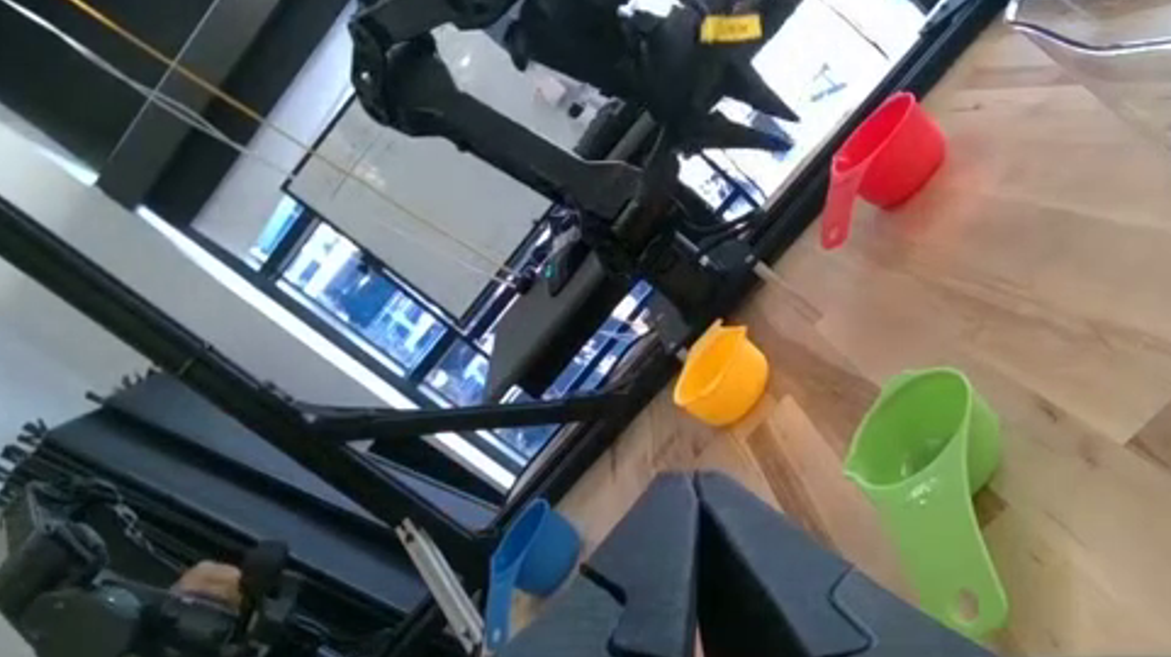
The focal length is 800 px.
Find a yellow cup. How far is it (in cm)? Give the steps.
Pixel: (719, 388)
Edges: (703, 418), (746, 331)
Size in pixels = sqrt((746 - 703)^2 + (418 - 331)^2) = 97 px
Physical size: about 7.4 cm
Depth = focal length * physical size / size in pixels = 800 * 7.4 / 97 = 61.0 cm
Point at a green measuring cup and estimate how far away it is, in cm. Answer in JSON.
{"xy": [931, 519], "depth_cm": 31.1}
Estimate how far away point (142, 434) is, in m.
2.969
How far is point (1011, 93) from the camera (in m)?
0.570
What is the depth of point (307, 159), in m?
2.877
